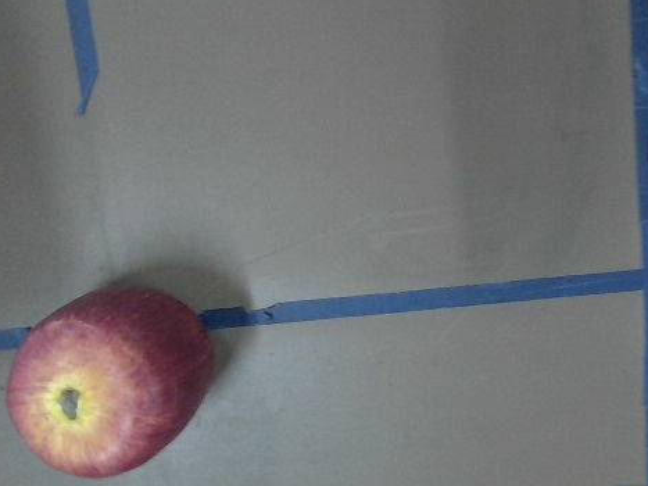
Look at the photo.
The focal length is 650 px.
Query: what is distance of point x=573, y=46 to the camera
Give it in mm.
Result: Looks like 275 mm.
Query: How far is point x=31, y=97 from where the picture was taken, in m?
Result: Estimated at 0.300 m.
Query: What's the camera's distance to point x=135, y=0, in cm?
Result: Looks like 28.9 cm.
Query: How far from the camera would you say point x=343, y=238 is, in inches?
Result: It's about 11.7 in away.
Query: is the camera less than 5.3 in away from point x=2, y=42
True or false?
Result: false
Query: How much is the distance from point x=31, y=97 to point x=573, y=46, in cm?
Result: It comes to 23.9 cm.
